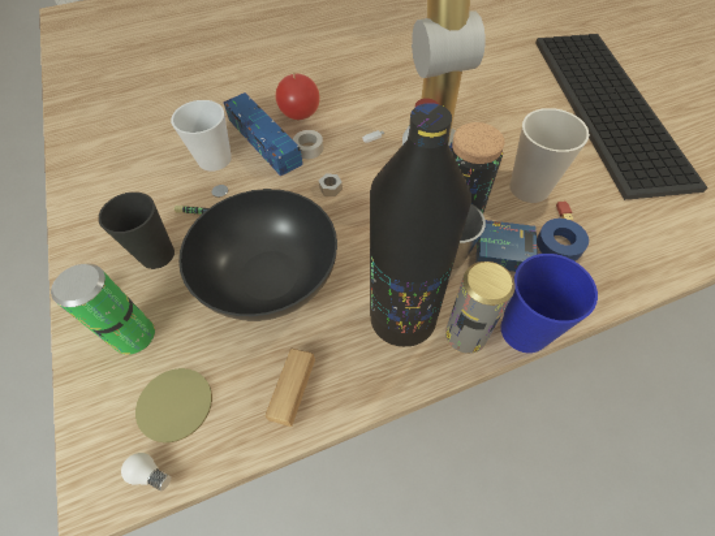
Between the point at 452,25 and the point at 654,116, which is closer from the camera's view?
the point at 452,25

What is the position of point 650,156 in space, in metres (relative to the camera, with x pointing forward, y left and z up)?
(0.705, -0.473, 0.179)

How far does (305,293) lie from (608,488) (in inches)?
44.82

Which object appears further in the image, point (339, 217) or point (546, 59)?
point (546, 59)

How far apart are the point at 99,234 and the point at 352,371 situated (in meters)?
0.436

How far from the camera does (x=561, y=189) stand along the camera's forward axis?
693 mm

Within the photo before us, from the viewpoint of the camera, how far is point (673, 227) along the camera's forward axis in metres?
0.646

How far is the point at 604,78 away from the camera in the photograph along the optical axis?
2.690 feet

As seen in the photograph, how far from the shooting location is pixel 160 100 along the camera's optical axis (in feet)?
2.751

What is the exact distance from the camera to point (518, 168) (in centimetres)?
64.5

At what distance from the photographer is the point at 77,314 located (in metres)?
0.460

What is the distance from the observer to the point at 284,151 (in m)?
0.697

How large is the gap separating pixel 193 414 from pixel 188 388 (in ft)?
0.110

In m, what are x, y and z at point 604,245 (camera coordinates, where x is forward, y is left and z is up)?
(0.631, -0.360, 0.033)

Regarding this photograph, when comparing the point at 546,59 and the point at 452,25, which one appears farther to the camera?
the point at 546,59

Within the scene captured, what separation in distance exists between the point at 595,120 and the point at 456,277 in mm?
411

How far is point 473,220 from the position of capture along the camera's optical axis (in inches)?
23.10
